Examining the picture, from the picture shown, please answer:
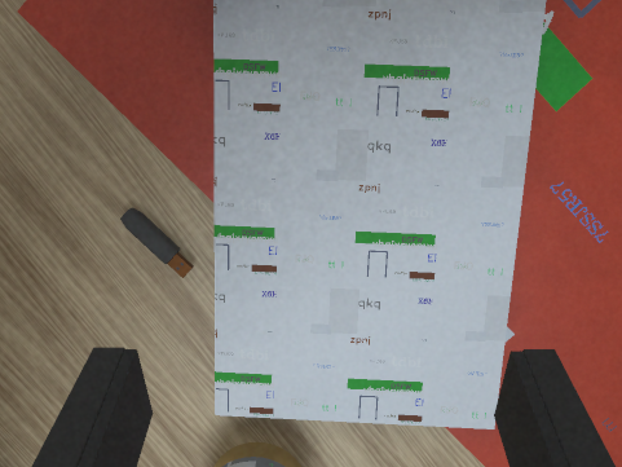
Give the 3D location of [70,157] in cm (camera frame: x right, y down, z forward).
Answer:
(-13.2, -4.2, 31.3)

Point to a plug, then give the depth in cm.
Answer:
(155,241), 31.0 cm

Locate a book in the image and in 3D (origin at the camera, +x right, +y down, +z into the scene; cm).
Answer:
(369,197), at (3.0, -1.9, 29.7)

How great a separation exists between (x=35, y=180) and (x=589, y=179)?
0.987 ft

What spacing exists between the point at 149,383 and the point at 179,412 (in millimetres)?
25

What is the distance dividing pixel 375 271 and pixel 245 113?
10.7 centimetres

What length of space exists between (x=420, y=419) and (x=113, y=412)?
0.26 meters

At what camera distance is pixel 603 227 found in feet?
1.01

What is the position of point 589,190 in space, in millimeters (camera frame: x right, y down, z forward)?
(149, -23, 304)

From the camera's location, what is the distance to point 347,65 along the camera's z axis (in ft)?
0.93

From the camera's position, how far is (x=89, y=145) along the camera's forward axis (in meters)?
0.31

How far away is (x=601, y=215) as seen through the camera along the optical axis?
30.7 cm

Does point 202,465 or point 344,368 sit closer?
point 344,368

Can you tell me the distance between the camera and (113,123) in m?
0.31

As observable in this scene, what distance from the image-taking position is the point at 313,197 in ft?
0.98

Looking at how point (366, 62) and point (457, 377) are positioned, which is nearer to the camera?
point (366, 62)

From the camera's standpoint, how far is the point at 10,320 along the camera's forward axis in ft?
1.10

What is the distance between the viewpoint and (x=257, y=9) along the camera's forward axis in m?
0.28
